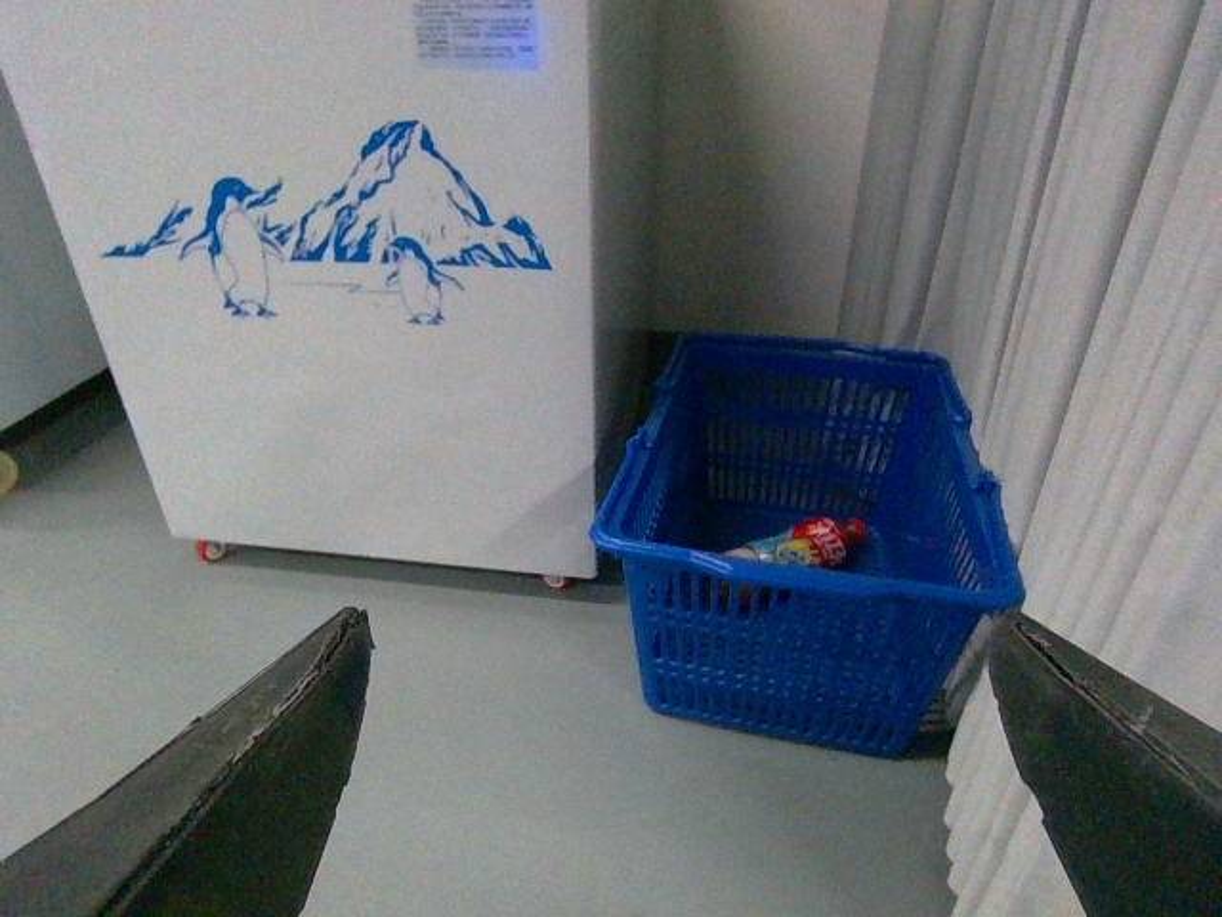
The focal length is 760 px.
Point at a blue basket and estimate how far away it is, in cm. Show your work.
Location: (814, 614)
Edges: (603, 501), (1020, 577)
Span in pixels = sqrt((1020 - 603)^2 + (577 - 501)^2) = 424 px
True span ≈ 32.8 cm
Depth = focal length * true span / span in pixels = 760 * 32.8 / 424 = 58.8 cm
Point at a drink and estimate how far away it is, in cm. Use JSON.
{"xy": [802, 543], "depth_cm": 87.4}
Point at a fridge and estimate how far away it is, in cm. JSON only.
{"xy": [346, 287], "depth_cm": 70.7}
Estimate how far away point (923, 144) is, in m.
0.83
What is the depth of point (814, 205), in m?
0.99
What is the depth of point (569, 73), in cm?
59.1
